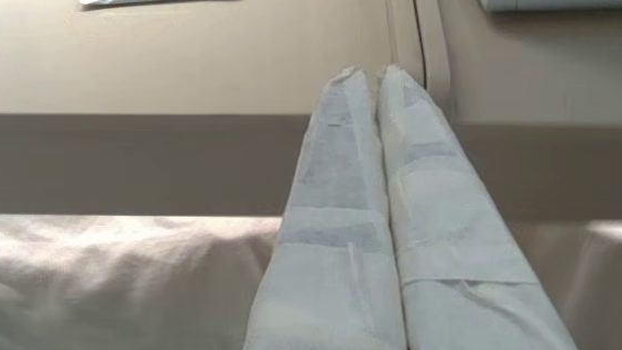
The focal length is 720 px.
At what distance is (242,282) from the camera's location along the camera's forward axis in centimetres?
74.0

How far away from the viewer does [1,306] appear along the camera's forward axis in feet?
2.530

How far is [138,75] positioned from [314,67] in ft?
0.386

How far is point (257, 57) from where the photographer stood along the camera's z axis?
0.487 meters

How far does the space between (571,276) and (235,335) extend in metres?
0.354

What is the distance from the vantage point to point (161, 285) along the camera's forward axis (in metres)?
0.750

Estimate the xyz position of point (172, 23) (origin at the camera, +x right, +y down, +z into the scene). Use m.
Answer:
(-0.103, -0.111, 0.519)

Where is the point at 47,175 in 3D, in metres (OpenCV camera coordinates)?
(-0.180, 0.000, 0.486)

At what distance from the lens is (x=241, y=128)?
451 millimetres

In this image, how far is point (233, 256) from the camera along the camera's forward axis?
735 millimetres

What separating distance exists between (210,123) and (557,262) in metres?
0.455

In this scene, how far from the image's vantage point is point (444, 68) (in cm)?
43.3

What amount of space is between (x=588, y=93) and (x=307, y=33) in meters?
0.194

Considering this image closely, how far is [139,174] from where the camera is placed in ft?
1.584

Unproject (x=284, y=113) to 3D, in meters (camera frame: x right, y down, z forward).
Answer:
(-0.017, -0.038, 0.443)

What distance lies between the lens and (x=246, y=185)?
1.607 feet

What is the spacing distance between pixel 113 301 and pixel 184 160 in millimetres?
342
